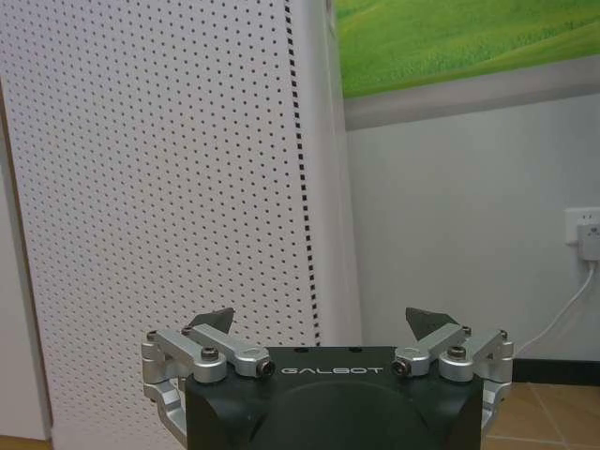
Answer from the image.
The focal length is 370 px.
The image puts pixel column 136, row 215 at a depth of 57.4 centimeters.
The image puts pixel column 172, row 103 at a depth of 53.5 centimeters.
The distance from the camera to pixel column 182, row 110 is 53.3 centimeters.
